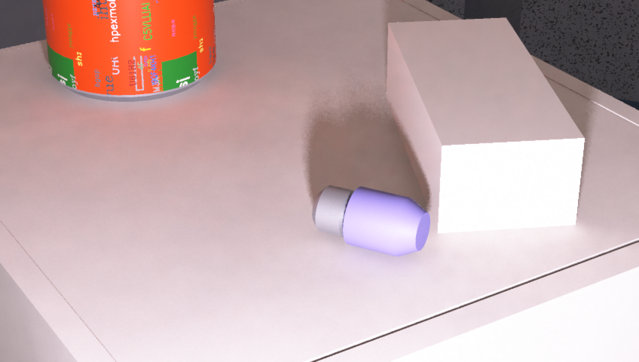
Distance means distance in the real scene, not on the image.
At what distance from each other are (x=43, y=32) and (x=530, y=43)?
2.915m

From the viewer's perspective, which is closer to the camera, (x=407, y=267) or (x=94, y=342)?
(x=94, y=342)

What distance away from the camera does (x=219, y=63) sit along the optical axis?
60.8 cm

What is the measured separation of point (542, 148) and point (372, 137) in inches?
3.79

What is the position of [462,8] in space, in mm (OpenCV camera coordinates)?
(457, -551, 4278)

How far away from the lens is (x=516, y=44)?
1.764 feet

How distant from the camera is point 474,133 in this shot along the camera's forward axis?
1.534 feet

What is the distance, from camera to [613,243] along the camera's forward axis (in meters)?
0.469

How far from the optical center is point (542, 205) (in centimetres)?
47.5

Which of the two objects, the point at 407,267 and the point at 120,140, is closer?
the point at 407,267

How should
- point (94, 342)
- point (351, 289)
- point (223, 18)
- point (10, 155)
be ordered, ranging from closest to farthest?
1. point (94, 342)
2. point (351, 289)
3. point (10, 155)
4. point (223, 18)

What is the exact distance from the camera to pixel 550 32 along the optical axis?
4.186 meters

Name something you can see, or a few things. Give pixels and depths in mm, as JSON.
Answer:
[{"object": "plug", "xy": [372, 219], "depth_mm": 452}]

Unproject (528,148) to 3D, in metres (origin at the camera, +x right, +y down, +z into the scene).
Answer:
(0.073, -0.011, 0.464)

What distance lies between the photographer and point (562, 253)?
0.464 m

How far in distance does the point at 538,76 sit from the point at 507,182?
0.060 meters

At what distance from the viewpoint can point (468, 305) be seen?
43.8 cm

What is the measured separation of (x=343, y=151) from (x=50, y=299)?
144 mm
